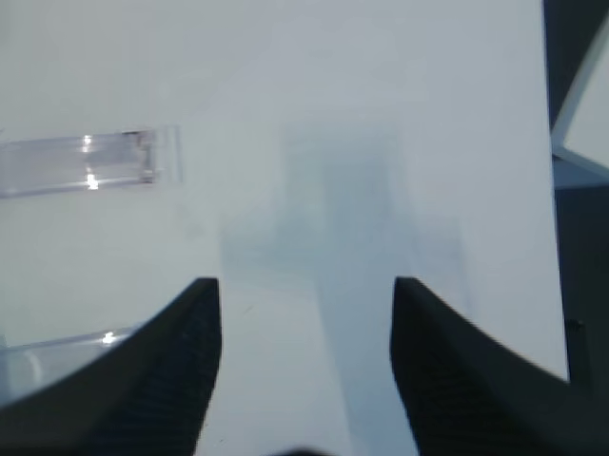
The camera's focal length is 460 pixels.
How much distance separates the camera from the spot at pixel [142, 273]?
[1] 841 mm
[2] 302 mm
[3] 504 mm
[2]
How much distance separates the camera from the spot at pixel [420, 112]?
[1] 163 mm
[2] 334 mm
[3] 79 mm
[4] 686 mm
[2]
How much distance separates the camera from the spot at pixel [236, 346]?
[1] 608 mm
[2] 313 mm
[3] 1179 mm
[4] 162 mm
[2]
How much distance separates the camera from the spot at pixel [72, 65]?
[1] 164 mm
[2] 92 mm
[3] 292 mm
[3]
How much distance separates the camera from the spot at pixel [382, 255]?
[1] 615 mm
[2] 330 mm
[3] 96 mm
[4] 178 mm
[2]
